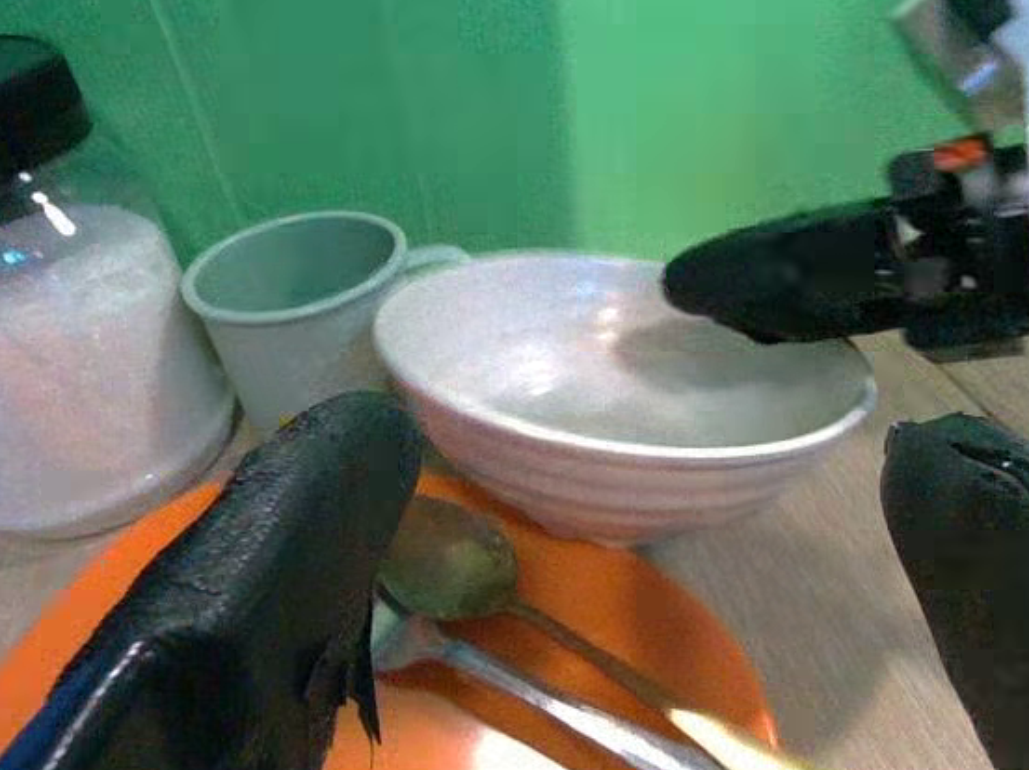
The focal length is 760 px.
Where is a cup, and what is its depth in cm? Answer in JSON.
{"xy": [285, 292], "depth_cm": 32.2}
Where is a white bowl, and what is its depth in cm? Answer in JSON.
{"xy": [633, 423], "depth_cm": 29.2}
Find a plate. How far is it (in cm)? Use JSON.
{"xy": [467, 752], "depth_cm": 22.5}
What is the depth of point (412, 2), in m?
0.311
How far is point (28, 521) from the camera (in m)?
0.279
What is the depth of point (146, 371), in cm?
28.0
